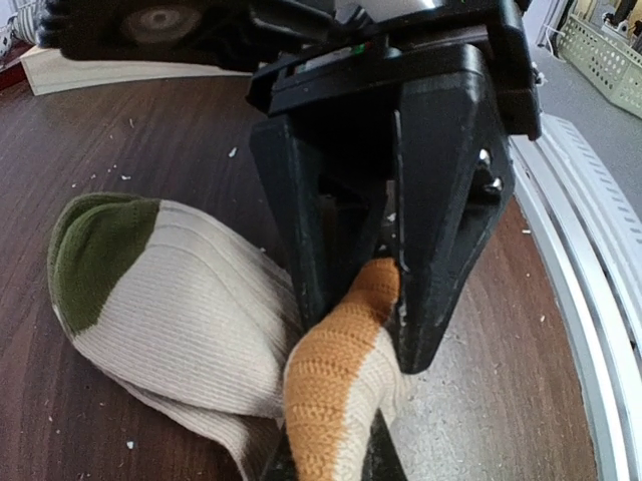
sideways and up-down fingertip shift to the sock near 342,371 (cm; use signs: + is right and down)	(0, -3)
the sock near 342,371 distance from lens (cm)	8
